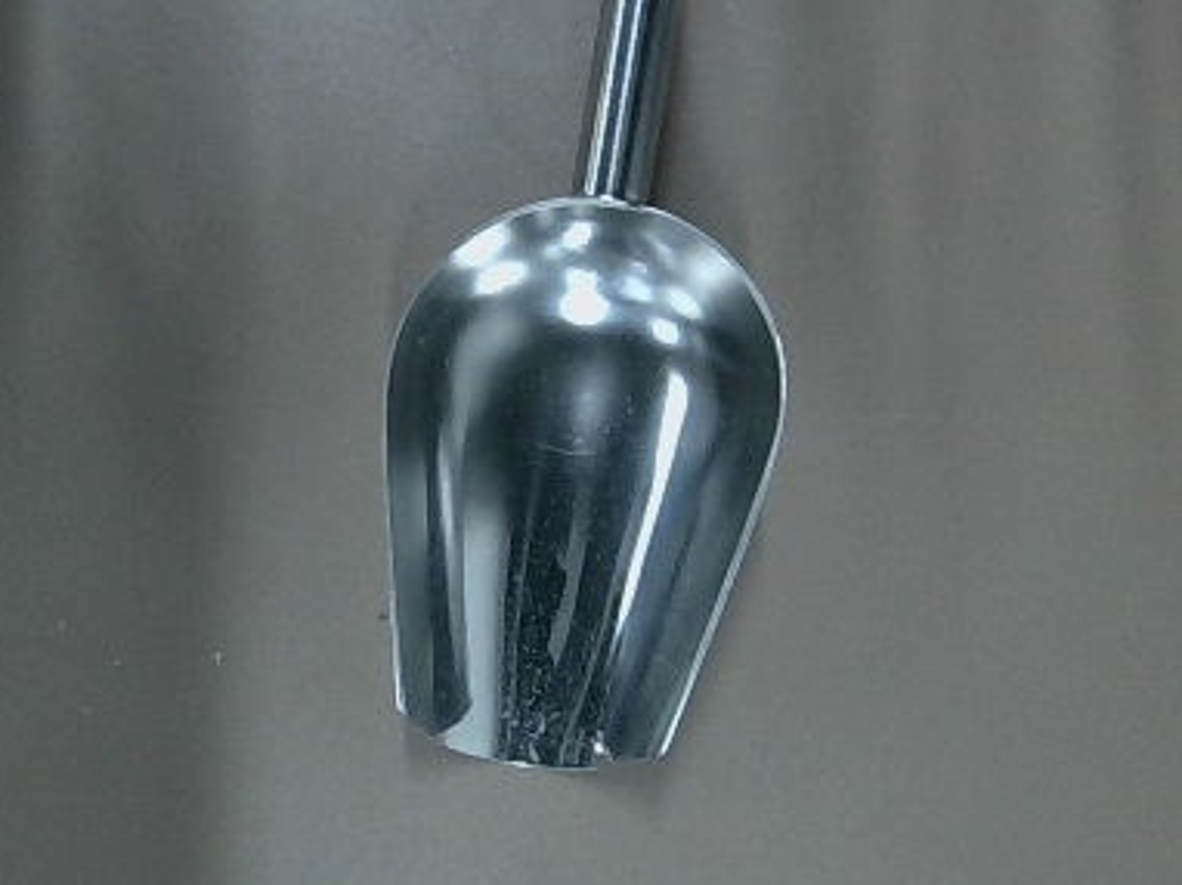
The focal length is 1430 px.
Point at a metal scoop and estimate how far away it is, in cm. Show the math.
Position in the image: (589, 360)
Opposite edges: (428, 283), (750, 283)
Apparent size = 750 - 428 = 322 px
Real size ≈ 7.7 cm
Distance from the camera = focal length * real size / apparent size = 1430 * 7.7 / 322 = 34.2 cm
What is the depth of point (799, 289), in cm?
38.7
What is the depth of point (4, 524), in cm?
39.0
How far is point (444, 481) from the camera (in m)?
0.364
